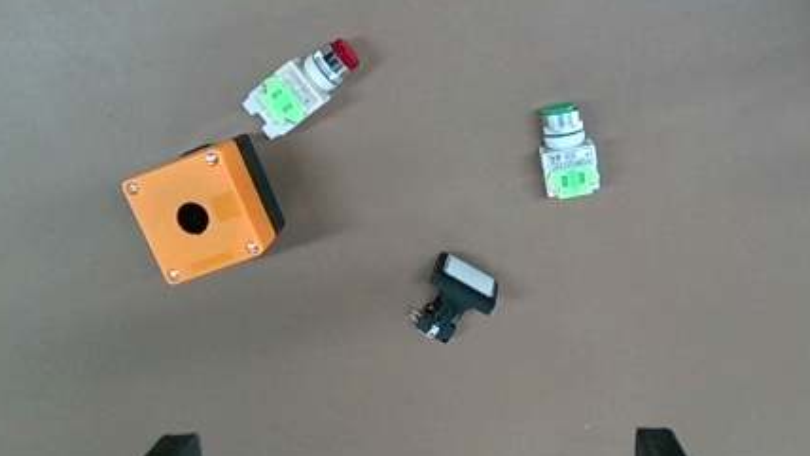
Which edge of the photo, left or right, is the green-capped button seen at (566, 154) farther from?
Left.
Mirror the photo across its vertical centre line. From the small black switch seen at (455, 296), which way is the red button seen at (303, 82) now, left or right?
Right.
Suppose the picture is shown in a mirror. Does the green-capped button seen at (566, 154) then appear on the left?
Yes.
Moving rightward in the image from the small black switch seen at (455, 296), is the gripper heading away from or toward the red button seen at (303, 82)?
Away from.
